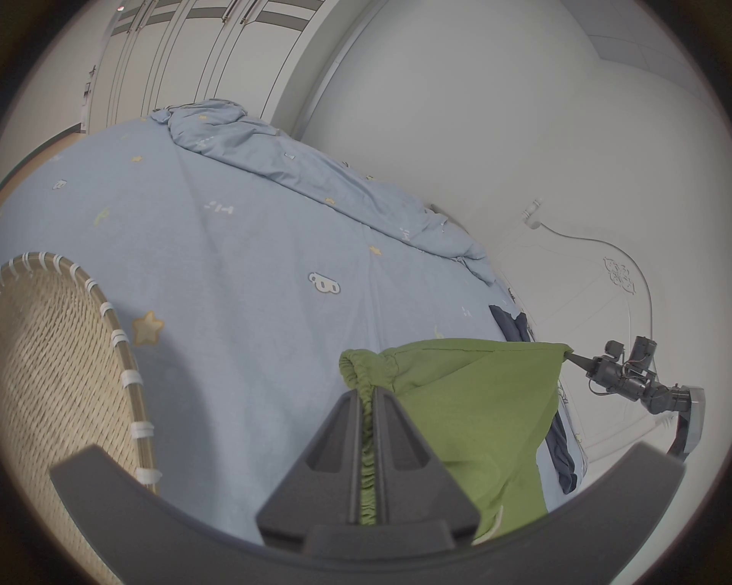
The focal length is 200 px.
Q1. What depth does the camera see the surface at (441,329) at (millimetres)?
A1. The z-distance from the camera to the surface at (441,329) is 386 mm.

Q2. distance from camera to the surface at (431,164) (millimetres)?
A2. Along the camera's viewing axis, the surface at (431,164) is 1297 mm out.

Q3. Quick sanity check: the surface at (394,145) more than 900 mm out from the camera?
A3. Yes.

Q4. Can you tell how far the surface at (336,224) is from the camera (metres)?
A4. The z-distance from the camera to the surface at (336,224) is 0.427 m.

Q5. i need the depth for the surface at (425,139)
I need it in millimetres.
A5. The surface at (425,139) is at a depth of 1160 mm.

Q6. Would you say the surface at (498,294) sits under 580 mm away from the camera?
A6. No.

